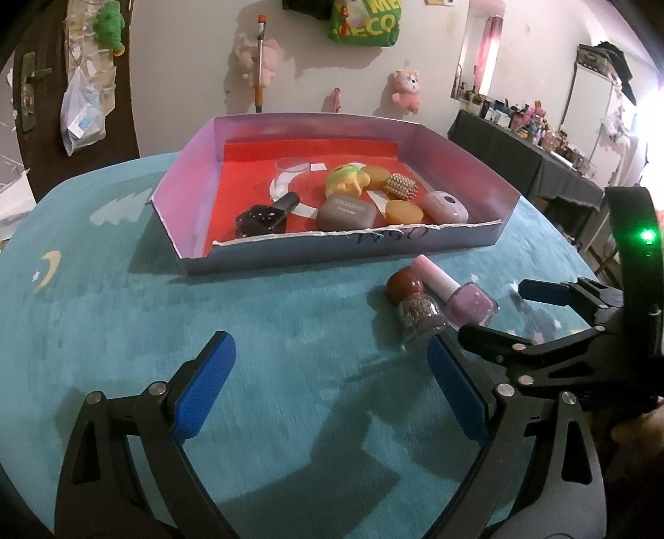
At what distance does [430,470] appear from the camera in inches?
3.79

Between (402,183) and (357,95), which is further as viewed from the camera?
(357,95)

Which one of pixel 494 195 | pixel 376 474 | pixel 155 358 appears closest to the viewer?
pixel 376 474

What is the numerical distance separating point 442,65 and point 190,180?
4.993 feet

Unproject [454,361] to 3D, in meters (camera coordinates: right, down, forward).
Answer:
(0.047, 0.037, 0.084)

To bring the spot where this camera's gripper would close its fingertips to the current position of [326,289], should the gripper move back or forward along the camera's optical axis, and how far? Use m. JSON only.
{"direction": "forward", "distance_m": 0.051}

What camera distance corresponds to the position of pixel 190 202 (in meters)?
0.193

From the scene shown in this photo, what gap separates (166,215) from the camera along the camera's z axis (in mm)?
141

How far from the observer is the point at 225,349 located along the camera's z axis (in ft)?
0.328

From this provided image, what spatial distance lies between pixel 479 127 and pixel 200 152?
4.759 feet

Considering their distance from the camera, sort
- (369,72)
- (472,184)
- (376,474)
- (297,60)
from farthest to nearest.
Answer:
(369,72) > (297,60) > (472,184) > (376,474)

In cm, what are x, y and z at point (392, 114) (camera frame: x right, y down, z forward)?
(34.6, -83.0, 121.3)

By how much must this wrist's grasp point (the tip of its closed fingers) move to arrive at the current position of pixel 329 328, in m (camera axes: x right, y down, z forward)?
(0.000, 0.006, 0.028)

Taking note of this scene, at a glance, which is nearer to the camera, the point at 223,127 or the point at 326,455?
the point at 326,455

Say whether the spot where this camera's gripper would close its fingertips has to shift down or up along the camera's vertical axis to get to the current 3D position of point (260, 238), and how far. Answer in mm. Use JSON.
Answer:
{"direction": "up", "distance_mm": 51}

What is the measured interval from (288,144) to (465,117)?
140.6 cm

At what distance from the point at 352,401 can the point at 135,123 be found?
1529mm

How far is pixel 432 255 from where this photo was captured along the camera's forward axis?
22.0 cm

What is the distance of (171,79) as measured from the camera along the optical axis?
815mm

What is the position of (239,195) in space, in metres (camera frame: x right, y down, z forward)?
(-0.098, -0.075, 0.258)

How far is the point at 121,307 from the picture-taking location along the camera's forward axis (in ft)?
0.470

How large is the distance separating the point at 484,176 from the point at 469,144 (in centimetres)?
128.5

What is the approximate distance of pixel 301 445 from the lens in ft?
0.346

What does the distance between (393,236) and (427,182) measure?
0.206 meters

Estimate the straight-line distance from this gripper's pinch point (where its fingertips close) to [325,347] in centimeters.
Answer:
2.4

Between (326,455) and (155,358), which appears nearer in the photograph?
(326,455)

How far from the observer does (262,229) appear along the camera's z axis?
0.183m
